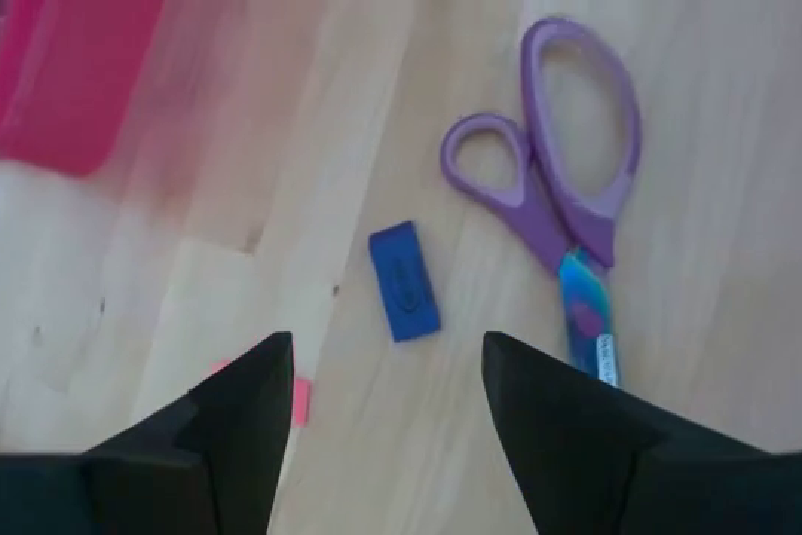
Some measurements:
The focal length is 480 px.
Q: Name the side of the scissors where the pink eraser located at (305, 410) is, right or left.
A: left
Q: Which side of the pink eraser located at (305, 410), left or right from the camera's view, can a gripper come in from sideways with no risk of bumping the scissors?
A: left
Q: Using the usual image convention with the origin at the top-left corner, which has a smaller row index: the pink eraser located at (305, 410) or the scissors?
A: the scissors
